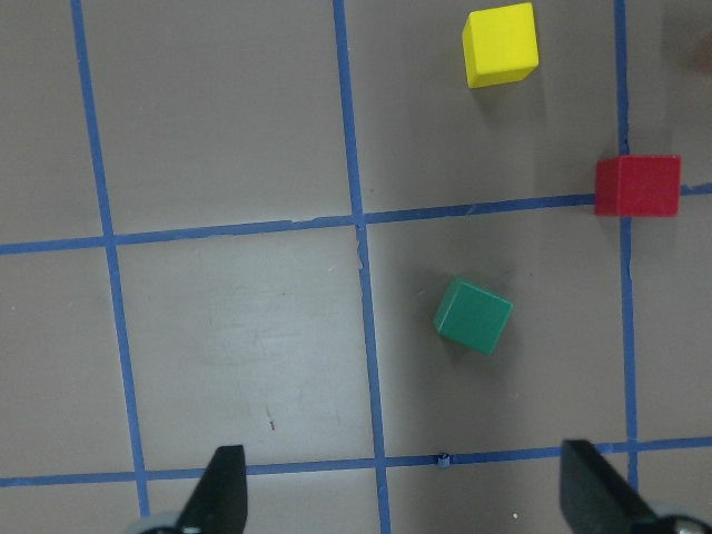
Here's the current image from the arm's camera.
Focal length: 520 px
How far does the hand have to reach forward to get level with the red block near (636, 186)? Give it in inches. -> ~10.7 in
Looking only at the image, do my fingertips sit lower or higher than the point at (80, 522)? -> Higher
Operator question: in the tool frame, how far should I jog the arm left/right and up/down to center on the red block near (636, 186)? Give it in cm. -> Right 21.0 cm, up 9.5 cm
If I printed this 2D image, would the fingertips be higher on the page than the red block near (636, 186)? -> No
